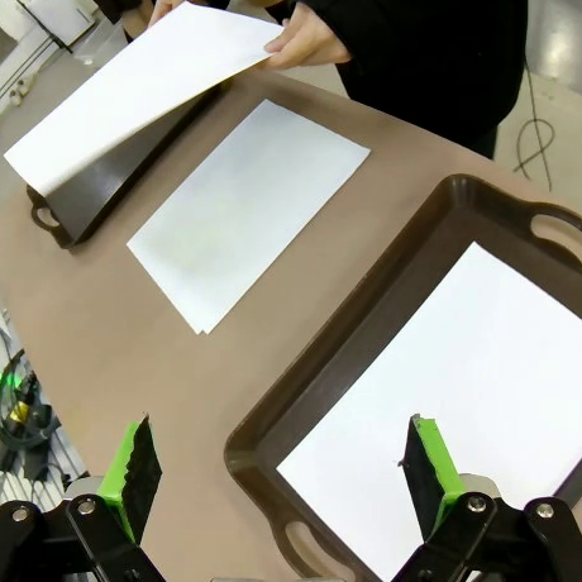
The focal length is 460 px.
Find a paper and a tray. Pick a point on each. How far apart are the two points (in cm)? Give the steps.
Paper: pixel (213, 239), depth ≈ 57.8 cm
Tray: pixel (466, 211), depth ≈ 44.8 cm
Gap across the image ≈ 28.1 cm
Depth gap = 57.8 - 44.8 = 13.0 cm
Straight-line distance = √(gap across the image² + depth gap²) = √(28.1² + 13.0²) = 31.0 cm
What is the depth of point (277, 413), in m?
0.443
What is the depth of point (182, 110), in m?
0.717
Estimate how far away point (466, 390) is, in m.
0.383
